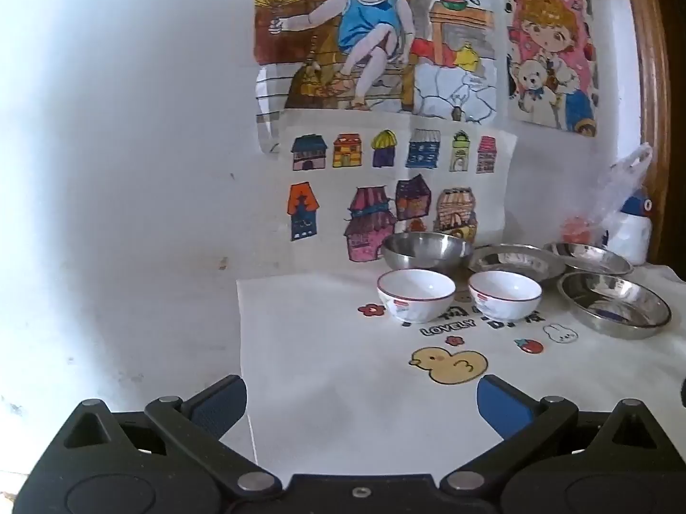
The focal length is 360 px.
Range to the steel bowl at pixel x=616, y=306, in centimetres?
~40.7 cm
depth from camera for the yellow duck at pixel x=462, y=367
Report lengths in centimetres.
~31.8 cm
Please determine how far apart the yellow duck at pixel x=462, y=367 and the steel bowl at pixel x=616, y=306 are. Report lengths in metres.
~0.282 m
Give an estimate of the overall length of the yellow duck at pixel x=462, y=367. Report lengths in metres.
~0.072 m
